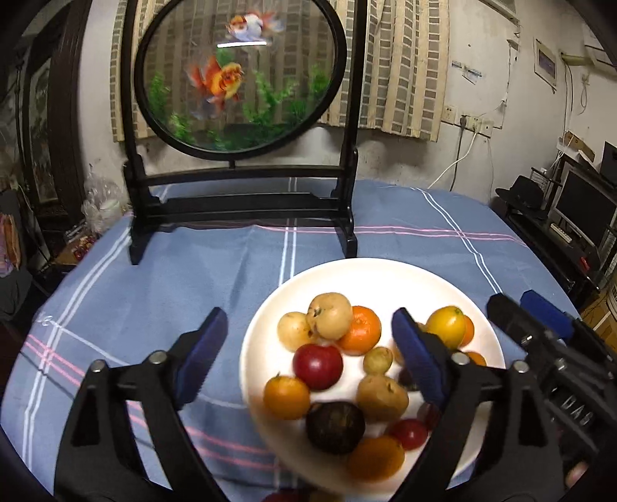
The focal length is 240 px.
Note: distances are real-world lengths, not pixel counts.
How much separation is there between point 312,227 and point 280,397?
296 millimetres

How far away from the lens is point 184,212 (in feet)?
1.153

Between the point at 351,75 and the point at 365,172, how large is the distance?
0.769 metres

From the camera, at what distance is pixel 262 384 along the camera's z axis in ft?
0.544

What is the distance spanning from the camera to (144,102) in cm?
23.7

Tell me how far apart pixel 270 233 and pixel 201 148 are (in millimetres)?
174

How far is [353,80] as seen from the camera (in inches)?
10.45

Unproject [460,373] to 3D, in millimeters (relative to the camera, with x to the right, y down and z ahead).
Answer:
(52, 45, 60)

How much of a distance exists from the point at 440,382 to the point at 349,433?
0.108 meters

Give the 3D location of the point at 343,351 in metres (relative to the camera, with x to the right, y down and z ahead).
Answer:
(0.032, 0.097, 0.200)

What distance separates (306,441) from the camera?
0.135 meters

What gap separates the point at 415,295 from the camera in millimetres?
260

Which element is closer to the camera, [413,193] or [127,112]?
[127,112]

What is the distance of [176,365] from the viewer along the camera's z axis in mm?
67

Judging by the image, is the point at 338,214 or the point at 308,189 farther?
the point at 308,189

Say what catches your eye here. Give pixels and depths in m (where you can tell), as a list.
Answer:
- round goldfish panel (239, 73): 0.245 m
- monitor (586, 209)
- red apple (318, 367): 0.164 m
- white plate (347, 272): 0.273 m
- dark purple fruit (336, 426): 0.130 m

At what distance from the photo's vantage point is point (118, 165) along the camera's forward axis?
910 millimetres

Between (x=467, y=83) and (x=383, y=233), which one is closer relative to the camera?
(x=383, y=233)
